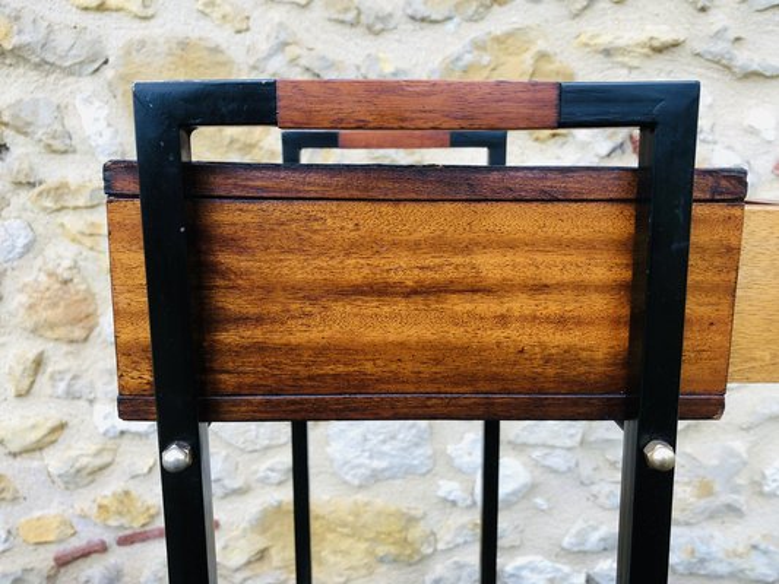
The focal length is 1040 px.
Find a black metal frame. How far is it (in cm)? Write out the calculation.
Pixel: (331, 139)
Opposite edges: (281, 142), (503, 142)
Span in the image = 503 - 281 = 222 px
True span: about 21.4 cm
Distance from the camera = focal length * true span / span in the image = 1040 * 21.4 / 222 = 100.3 cm
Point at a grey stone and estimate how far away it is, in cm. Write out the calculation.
Pixel: (379, 450)
Opposite edges: (328, 451), (431, 448)
Span in the image = sqrt((431 - 328)^2 + (451 - 448)^2) = 103 px
True span: about 12.7 cm
Distance from the camera = focal length * true span / span in the image = 1040 * 12.7 / 103 = 128.2 cm
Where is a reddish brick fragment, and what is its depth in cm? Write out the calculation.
Pixel: (79, 552)
Opposite edges: (54, 561), (105, 543)
Span in the image = sqrt((105 - 54)^2 + (561 - 543)^2) = 54 px
True span: about 6.5 cm
Distance from the camera = focal length * true span / span in the image = 1040 * 6.5 / 54 = 125.2 cm
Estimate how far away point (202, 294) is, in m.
0.648
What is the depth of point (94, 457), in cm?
124.3
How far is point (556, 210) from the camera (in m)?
0.643
